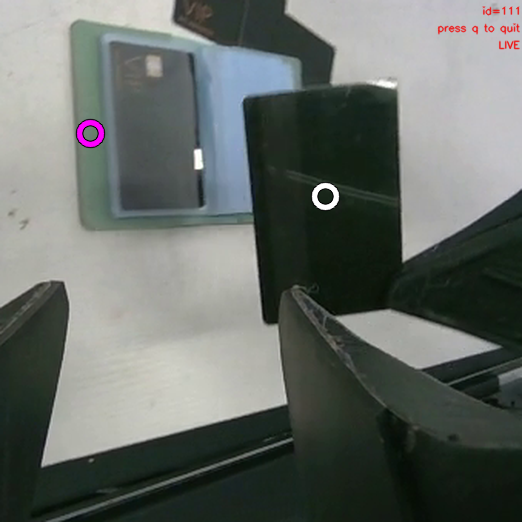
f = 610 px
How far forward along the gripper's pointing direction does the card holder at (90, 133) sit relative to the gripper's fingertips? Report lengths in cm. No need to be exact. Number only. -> 14
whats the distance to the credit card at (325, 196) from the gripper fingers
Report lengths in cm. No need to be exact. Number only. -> 8
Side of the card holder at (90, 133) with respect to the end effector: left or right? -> left
